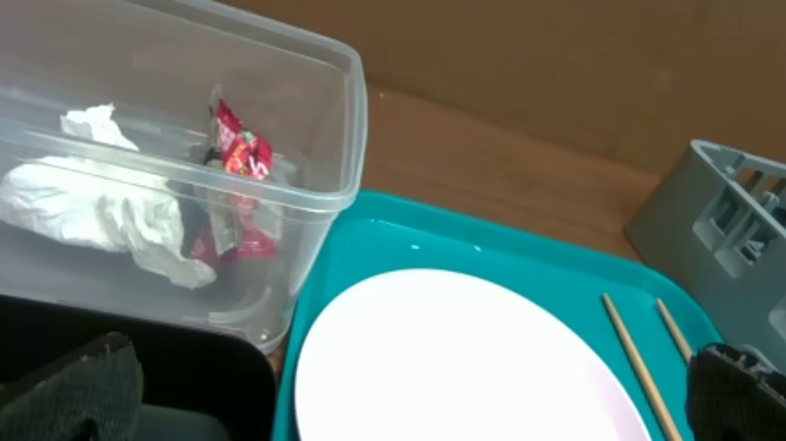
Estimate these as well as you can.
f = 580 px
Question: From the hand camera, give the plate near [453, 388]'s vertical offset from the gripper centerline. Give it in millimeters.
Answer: Just 165 millimeters down.

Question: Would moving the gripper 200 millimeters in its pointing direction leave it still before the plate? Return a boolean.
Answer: false

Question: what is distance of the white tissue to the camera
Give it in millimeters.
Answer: Around 279 millimeters.

